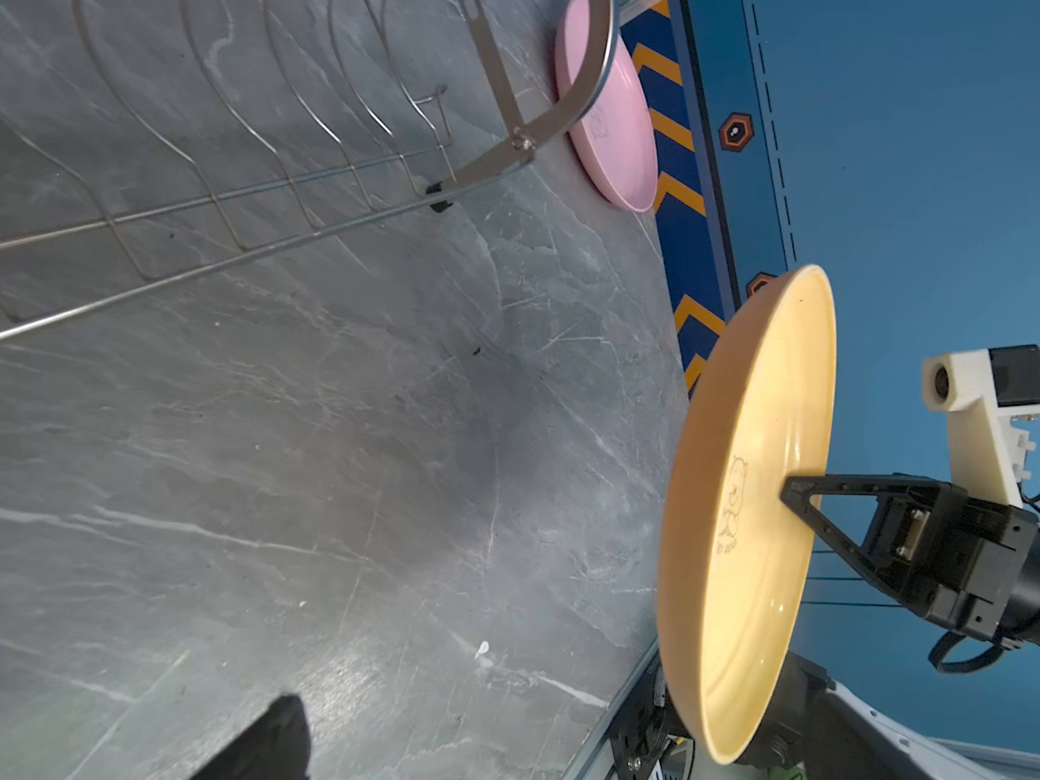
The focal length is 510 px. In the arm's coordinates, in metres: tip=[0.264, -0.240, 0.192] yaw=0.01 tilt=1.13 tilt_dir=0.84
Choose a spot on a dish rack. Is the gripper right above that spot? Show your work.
Dish rack: at (378, 193)
Going straight down, the gripper lands at: (162, 654)
Gap right in the picture ~ 0.066 m
Gap up in the picture ~ 0.231 m
Picture right, in the arm's axes = (cos(yaw), sin(yaw)) = (cos(0.01), sin(0.01)) = (1.000, 0.010)
Picture up, in the arm's axes = (-sin(yaw), cos(yaw)) = (-0.010, 1.000)
Move = gap right * picture right + gap up * picture up = 0.066 * (1.000, 0.010) + 0.231 * (-0.010, 1.000) = (0.064, 0.232) m
New position = tip + move = (0.264, -0.240) + (0.064, 0.232) = (0.328, -0.008) m
Distance to move = sqrt(0.064**2 + 0.232**2) = 0.241 m
Lined up (within 0.02 m)? 0.241 >= 0.02, so no
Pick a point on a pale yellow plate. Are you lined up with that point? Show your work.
Pale yellow plate: at (727, 667)
Going straight down, the gripper lands at: (162, 654)
Gap right in the picture ~ 0.190 m
Gap up in the picture ~ -0.015 m
Picture right, in the arm's axes = (cos(yaw), sin(yaw)) = (cos(0.01), sin(0.01)) = (1.000, 0.010)
Picture up, in the arm's axes = (-sin(yaw), cos(yaw)) = (-0.010, 1.000)
Move = gap right * picture right + gap up * picture up = 0.190 * (1.000, 0.010) + (-0.015) * (-0.010, 1.000) = (0.190, -0.013) m
New position = tip + move = (0.264, -0.240) + (0.190, -0.013) = (0.454, -0.253) m
Distance to move = sqrt(0.190**2 + (-0.013)**2) = 0.190 m
Lined up (within 0.02 m)? 0.190 >= 0.02, so no
